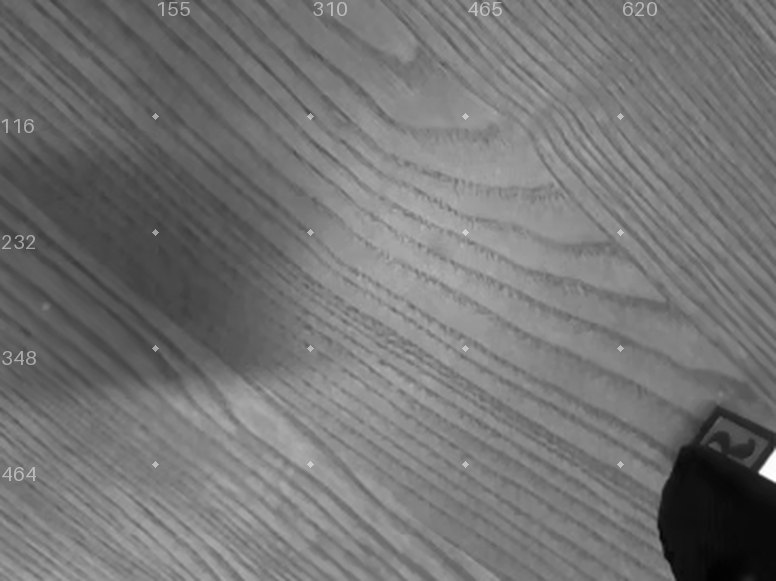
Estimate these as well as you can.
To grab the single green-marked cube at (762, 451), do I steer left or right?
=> right
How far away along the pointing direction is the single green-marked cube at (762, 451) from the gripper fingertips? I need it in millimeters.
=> 111
